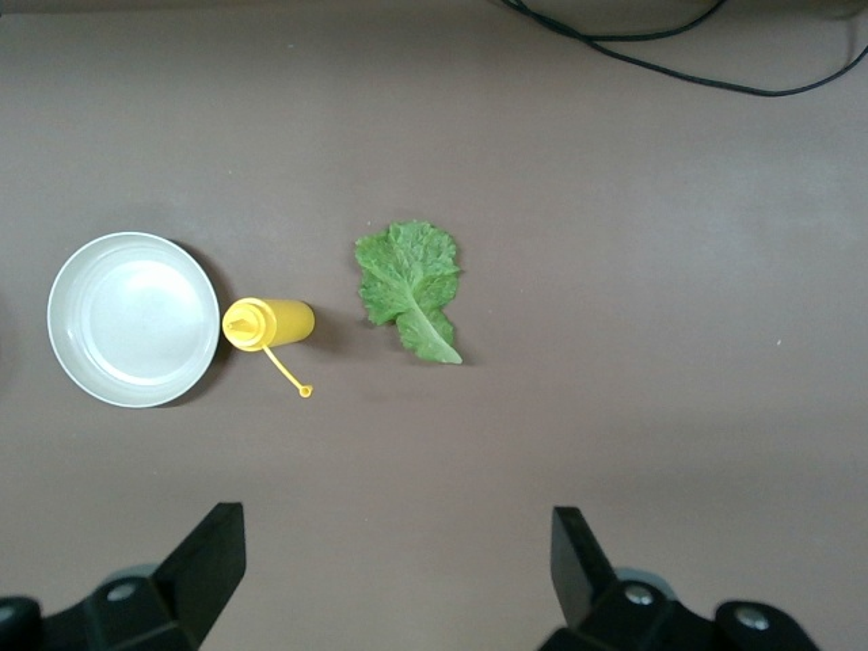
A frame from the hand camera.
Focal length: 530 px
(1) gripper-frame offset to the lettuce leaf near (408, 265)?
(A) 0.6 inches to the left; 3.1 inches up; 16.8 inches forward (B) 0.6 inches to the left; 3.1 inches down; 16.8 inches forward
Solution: (A) 0.6 inches to the left; 3.1 inches up; 16.8 inches forward
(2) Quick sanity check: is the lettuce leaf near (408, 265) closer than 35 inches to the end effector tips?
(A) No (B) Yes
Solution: (B) Yes
